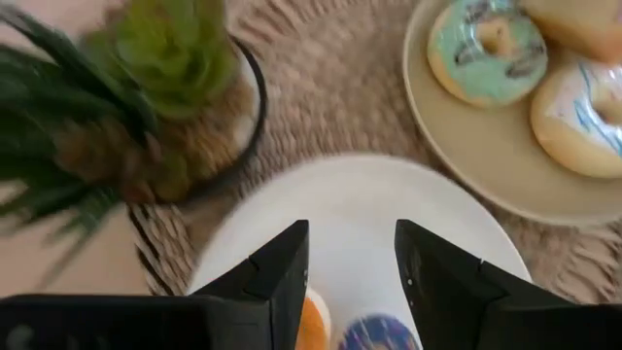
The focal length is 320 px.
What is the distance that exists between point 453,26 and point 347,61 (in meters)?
0.076

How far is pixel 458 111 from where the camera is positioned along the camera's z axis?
23.0 centimetres

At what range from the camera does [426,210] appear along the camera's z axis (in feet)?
0.665

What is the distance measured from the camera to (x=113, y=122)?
10.8 cm

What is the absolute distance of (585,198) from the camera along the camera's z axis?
8.33 inches

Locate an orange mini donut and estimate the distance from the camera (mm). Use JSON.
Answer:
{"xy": [314, 326], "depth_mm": 161}

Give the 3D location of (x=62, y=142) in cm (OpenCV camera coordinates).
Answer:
(-7.9, -1.1, 9.8)

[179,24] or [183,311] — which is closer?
[183,311]

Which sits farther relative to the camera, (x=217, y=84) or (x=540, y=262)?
(x=540, y=262)

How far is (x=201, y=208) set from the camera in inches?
7.87

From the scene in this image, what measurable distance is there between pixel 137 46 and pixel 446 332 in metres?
0.156

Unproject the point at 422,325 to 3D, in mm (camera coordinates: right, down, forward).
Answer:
(30, 40, 86)

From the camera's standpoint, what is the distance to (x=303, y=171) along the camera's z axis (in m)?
0.196

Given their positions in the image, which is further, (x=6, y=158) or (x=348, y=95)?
(x=348, y=95)

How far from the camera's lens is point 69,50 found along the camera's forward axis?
0.118 m

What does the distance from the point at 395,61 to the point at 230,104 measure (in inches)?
5.74

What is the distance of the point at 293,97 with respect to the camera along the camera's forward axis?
0.225 metres

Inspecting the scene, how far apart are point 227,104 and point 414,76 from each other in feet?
0.444
